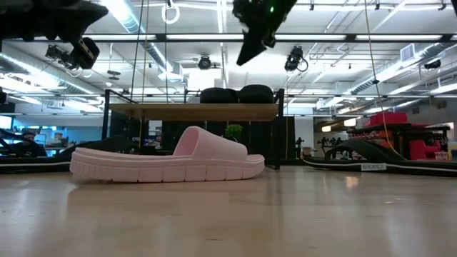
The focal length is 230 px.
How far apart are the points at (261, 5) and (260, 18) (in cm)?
8.2
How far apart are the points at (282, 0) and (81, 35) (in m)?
0.386
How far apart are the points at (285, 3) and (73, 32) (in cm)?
39.6
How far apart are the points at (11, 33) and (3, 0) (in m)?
0.048
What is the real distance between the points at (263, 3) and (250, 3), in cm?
2.8
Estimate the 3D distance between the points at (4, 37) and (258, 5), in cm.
46.0
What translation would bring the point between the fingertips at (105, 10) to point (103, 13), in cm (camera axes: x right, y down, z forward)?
-0.2, 0.5, -0.2
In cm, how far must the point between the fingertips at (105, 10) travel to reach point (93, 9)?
1.7
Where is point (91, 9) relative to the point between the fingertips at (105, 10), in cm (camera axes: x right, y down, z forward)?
-1.5, 0.4, -1.1
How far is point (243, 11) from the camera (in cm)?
44.3
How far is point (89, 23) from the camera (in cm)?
36.3
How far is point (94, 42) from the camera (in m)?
0.442
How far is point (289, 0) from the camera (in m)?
0.483
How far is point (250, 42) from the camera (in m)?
0.519
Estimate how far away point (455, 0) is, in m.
0.414
